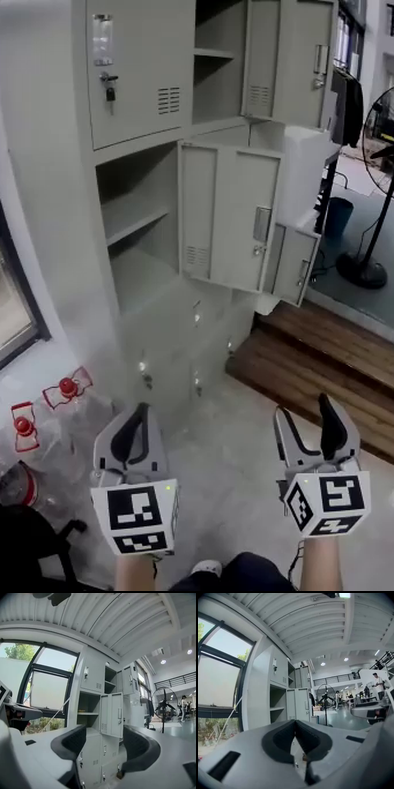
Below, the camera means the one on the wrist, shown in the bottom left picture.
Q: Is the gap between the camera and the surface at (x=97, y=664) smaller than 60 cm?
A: No
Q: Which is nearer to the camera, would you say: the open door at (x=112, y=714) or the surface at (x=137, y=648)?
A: Pretty sure it's the open door at (x=112, y=714).
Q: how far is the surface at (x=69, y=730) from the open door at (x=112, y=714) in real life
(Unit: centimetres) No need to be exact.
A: Approximately 54 cm.
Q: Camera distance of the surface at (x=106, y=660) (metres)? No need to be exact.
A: The depth is 1.57 m.
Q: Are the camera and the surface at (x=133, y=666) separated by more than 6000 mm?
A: No
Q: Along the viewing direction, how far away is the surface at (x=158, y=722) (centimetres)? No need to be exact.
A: Approximately 232 cm.
